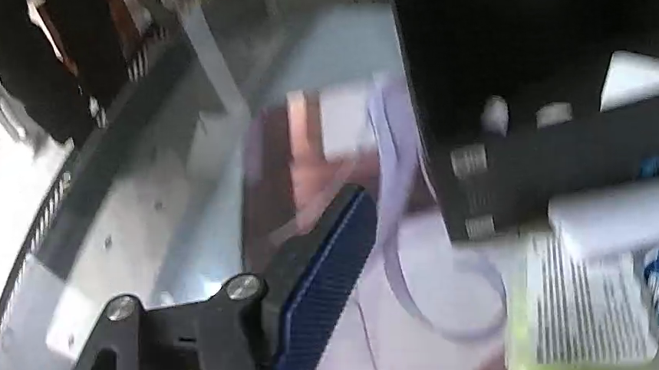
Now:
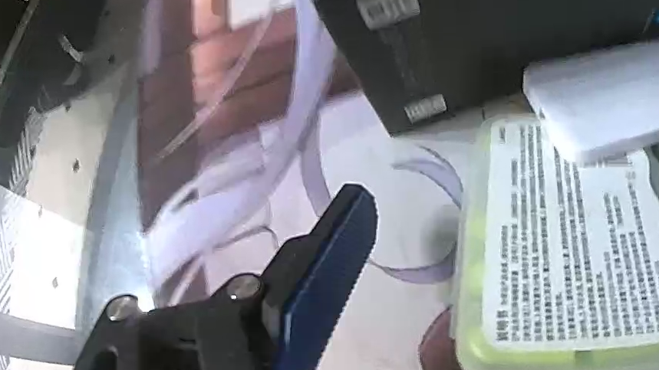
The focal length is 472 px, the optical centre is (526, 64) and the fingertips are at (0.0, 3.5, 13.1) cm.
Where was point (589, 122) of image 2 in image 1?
[593, 234]
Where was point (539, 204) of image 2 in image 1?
[560, 287]
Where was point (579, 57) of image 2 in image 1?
[588, 191]
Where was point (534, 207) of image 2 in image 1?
[557, 288]
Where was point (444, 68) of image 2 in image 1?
[496, 198]
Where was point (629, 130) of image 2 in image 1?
[620, 239]
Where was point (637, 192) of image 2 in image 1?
[625, 278]
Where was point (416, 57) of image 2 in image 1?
[479, 193]
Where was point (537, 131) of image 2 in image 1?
[558, 242]
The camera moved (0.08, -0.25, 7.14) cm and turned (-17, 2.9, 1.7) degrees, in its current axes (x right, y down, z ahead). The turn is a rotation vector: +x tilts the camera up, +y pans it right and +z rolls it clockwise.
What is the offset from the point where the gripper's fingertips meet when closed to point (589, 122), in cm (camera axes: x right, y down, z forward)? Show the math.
In image 1: (593, 234)
Lens distortion: too large to triangulate
Depth ≈ 13.2 cm
Right of the camera = (x − centre x) × depth / focal length = (589 − 526) × 13.2 / 472 = 1.8 cm
Down from the camera = (y − centre y) × depth / focal length = (122 − 64) × 13.2 / 472 = 1.6 cm
From the fingertips = (right, down, depth) − fingertips = (1.8, 1.6, 13.2) − (0.0, 3.5, 13.1) = (1.8, -1.9, 0.1) cm
If I closed now, would that point be between the fingertips? maybe
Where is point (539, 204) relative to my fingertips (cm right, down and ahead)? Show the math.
In image 1: (560, 287)
Lens distortion: too large to triangulate
Depth ≈ 11.2 cm
Right of the camera = (x − centre x) × depth / focal length = (539 − 526) × 11.2 / 472 = 0.3 cm
Down from the camera = (y − centre y) × depth / focal length = (204 − 64) × 11.2 / 472 = 3.3 cm
From the fingertips = (right, down, depth) − fingertips = (0.3, 3.3, 11.2) − (0.0, 3.5, 13.1) = (0.3, -0.2, -1.9) cm
If I closed now, would that point be between the fingertips? yes
